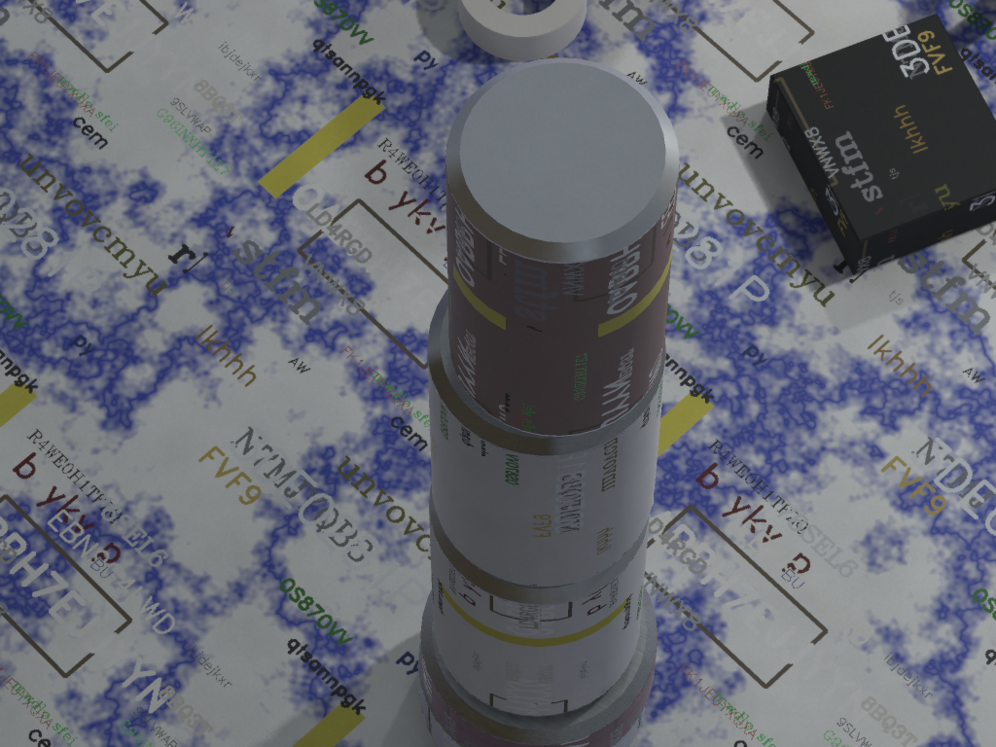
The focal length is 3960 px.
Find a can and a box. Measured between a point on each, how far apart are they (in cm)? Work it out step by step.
Can: at (559, 244), depth ≈ 109.9 cm
Box: at (890, 142), depth ≈ 155.4 cm
Gap across the image ≈ 14.8 cm
Depth gap = 155.4 − 109.9 = 45.5 cm
Total distance = √(gap across the image² + depth gap²) = √(14.8² + 45.5²) = 47.8 cm
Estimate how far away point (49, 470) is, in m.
1.52
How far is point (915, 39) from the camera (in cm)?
157.4
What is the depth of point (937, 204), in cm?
154.1
